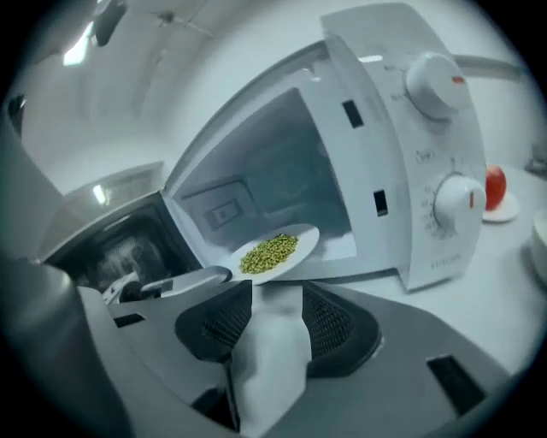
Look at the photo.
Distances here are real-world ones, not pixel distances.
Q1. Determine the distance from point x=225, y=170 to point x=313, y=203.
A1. About 258 mm apart.

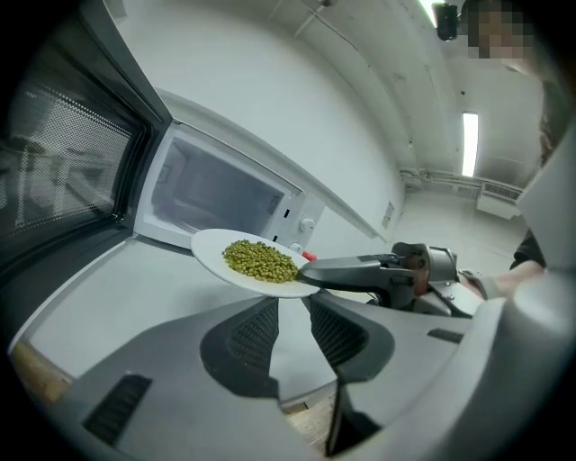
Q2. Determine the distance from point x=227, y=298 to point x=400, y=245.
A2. About 267 mm apart.

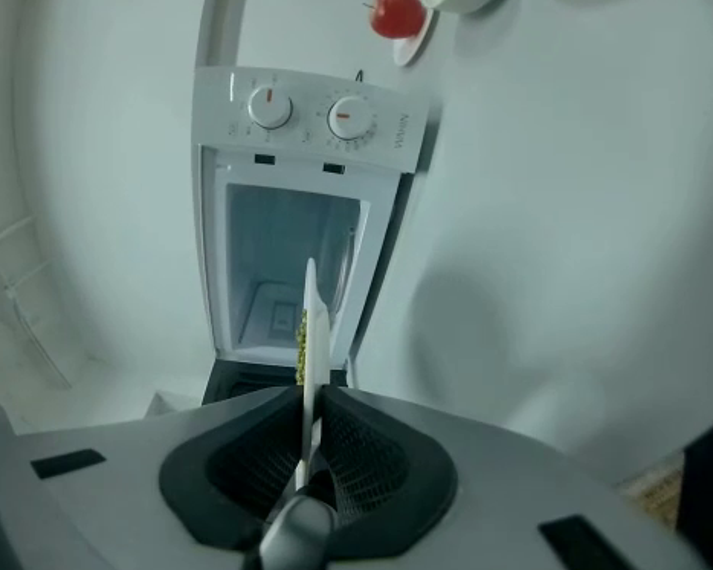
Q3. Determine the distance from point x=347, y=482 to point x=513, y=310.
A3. About 132 mm apart.

